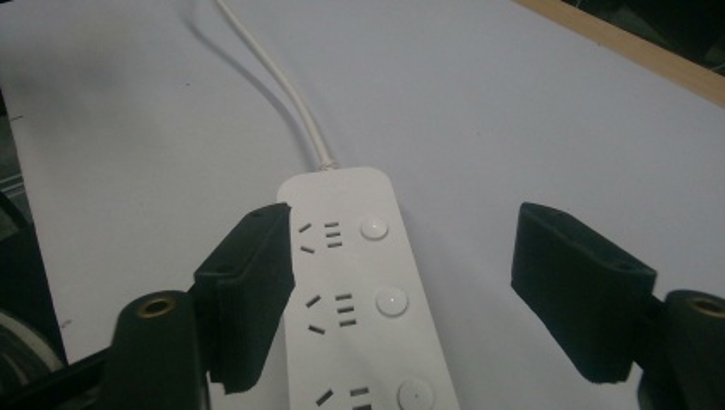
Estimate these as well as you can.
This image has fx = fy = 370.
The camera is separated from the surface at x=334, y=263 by 7.4 inches.
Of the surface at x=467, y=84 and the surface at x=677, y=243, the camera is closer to the surface at x=677, y=243.
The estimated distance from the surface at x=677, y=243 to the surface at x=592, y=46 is 9.9 inches.
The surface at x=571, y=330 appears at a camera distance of 3.2 inches.
